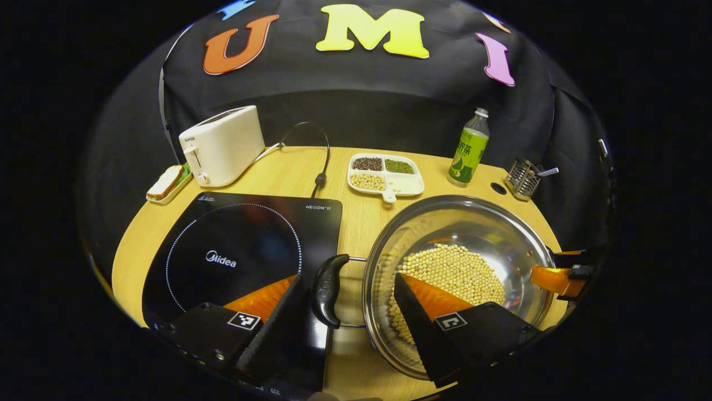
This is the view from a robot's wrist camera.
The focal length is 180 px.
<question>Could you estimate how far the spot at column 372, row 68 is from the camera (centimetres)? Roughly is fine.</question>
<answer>38 cm.</answer>
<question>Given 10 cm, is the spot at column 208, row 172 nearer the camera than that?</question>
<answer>Nope.</answer>
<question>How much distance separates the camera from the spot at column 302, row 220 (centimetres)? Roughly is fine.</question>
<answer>21 cm.</answer>
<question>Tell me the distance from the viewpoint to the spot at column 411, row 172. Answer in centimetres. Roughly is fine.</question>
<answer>37 cm.</answer>
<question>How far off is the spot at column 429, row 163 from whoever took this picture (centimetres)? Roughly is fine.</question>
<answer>43 cm.</answer>
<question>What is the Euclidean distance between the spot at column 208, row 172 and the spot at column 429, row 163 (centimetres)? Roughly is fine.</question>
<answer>53 cm.</answer>
